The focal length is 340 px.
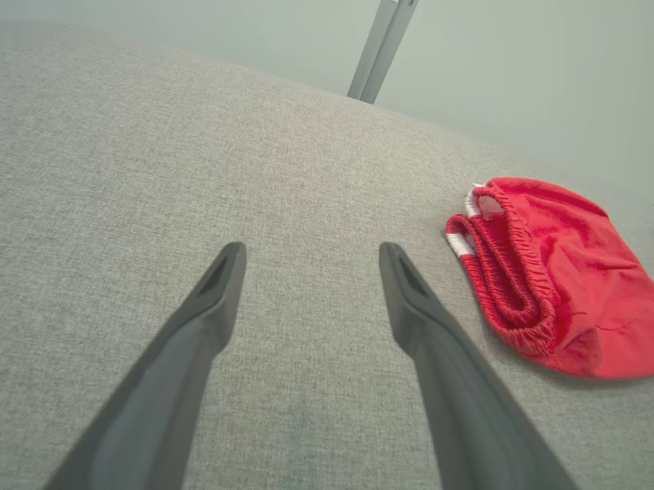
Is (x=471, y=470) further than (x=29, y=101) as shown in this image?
No

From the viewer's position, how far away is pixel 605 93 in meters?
0.786

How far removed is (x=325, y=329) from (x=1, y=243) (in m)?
0.169

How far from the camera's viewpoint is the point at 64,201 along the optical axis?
172mm

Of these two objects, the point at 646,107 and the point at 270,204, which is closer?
the point at 270,204

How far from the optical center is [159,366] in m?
0.063

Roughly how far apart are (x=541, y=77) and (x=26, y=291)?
0.965 m

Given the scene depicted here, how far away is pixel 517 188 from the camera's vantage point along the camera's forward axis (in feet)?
0.895

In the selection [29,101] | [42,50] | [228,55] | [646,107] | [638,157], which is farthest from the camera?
[638,157]

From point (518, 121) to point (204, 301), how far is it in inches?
37.76

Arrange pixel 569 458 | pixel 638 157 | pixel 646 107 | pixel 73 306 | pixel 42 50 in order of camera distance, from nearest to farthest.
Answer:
pixel 73 306 < pixel 569 458 < pixel 42 50 < pixel 646 107 < pixel 638 157

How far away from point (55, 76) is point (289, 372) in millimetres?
306

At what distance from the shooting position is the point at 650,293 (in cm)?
25.8

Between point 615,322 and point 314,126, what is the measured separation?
0.281 meters

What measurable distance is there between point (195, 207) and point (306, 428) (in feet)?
0.451

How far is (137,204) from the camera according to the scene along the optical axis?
0.614ft

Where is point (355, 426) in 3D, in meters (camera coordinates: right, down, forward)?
(0.013, 0.085, 0.157)

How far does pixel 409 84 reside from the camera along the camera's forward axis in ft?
2.480

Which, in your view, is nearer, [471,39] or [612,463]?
[612,463]

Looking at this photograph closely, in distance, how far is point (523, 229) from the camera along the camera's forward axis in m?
0.225

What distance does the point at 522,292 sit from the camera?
206 mm

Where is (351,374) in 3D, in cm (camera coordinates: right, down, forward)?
(1.2, 6.5, 16.9)

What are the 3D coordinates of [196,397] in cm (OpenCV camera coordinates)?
(-2.8, 3.3, 6.9)
